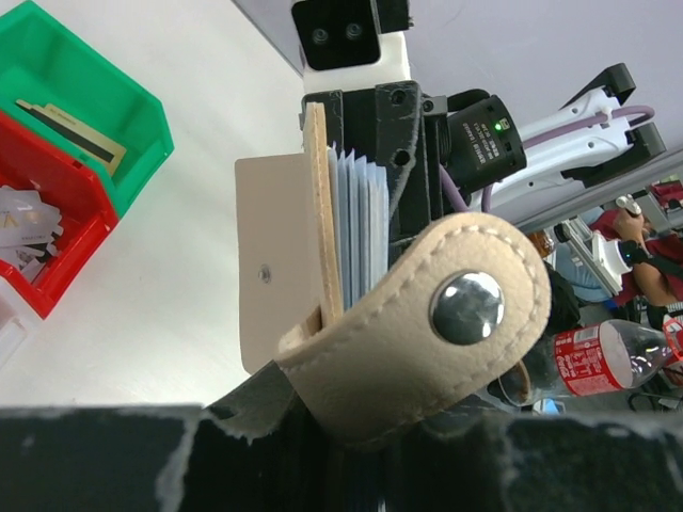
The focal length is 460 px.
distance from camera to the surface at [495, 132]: 12 inches
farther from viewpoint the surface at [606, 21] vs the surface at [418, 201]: the surface at [606, 21]
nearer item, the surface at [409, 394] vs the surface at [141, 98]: the surface at [409, 394]
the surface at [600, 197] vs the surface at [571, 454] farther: the surface at [600, 197]
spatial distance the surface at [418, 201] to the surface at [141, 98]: 15 inches
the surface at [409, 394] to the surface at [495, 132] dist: 10 inches
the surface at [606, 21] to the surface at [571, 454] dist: 32 inches
